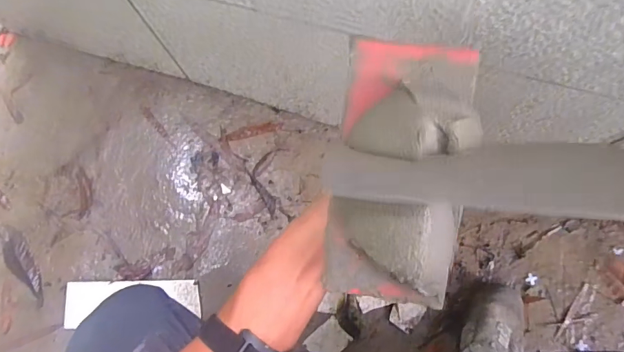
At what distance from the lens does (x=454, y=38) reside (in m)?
0.400

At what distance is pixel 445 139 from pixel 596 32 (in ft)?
0.609

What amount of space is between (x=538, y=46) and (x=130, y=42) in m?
0.580

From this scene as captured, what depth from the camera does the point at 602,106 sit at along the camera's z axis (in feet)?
1.445

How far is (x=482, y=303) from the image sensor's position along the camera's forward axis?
2.180 ft

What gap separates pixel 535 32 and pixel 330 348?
0.542 meters

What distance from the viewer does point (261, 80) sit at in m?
0.649

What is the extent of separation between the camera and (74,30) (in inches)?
27.57

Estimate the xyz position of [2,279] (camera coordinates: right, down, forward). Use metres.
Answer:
(-0.568, 0.190, 0.739)

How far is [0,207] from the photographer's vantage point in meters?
0.773

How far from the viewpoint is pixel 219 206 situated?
729 millimetres

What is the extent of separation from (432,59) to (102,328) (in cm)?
40.3

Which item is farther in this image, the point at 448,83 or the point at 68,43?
the point at 68,43

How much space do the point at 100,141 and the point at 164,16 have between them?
32.9 cm

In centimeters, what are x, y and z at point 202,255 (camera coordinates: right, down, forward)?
(-19.0, 13.8, 71.2)

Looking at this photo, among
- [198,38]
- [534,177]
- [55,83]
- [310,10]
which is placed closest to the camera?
[534,177]

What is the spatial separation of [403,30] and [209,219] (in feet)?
1.538

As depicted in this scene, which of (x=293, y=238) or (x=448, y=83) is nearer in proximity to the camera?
(x=448, y=83)

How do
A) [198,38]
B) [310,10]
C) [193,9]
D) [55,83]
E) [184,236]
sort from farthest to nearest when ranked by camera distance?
1. [55,83]
2. [184,236]
3. [198,38]
4. [193,9]
5. [310,10]

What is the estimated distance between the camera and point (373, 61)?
0.292 meters

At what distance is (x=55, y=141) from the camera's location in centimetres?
77.4

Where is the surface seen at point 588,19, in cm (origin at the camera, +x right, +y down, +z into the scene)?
(21.1, -11.8, 33.0)

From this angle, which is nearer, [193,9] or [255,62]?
[193,9]
